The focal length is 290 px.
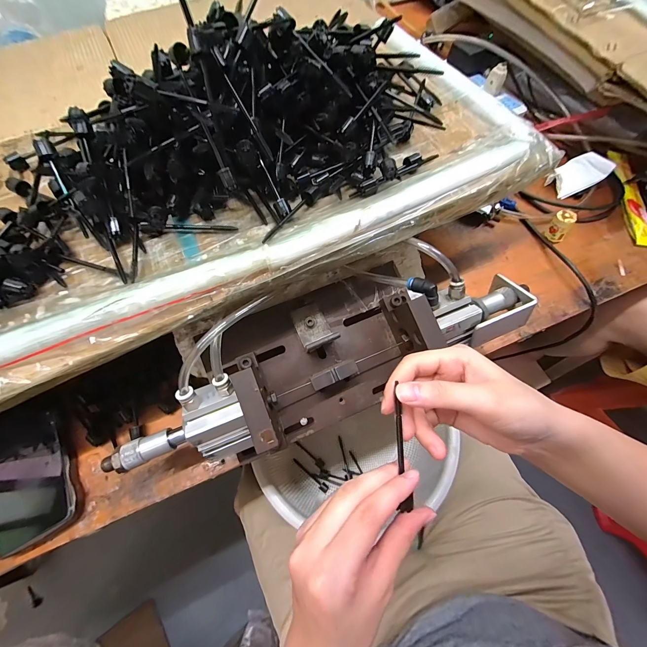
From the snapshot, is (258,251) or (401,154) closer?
(258,251)

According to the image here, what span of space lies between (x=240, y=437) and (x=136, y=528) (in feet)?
3.207

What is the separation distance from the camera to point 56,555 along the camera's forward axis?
0.884m

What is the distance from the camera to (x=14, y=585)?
84.3 centimetres

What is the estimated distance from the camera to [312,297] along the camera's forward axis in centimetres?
33.8

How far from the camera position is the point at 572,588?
0.347m

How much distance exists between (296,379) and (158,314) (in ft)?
0.505

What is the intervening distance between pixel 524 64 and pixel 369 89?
0.505 meters

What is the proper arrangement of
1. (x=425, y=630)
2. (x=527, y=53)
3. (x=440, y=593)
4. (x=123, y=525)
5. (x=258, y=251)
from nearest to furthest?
(x=258, y=251)
(x=425, y=630)
(x=440, y=593)
(x=527, y=53)
(x=123, y=525)

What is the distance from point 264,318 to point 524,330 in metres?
0.356

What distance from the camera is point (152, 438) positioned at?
0.268 metres

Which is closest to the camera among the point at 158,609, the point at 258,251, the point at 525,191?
the point at 258,251

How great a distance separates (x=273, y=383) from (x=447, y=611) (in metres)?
0.316

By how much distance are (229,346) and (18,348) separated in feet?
0.691

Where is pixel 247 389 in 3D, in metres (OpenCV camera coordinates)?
(-0.065, 0.056, 0.246)

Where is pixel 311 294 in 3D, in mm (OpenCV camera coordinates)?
(-14, -34, 339)

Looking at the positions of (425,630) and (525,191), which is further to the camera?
(525,191)

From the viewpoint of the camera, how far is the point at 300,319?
1.066 feet

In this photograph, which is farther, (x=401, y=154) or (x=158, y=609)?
(x=158, y=609)

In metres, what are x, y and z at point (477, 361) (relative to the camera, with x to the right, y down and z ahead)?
(0.115, 0.029, 0.216)

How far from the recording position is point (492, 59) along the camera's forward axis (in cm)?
55.5

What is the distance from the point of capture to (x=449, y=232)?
446 millimetres

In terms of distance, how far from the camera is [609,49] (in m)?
0.414
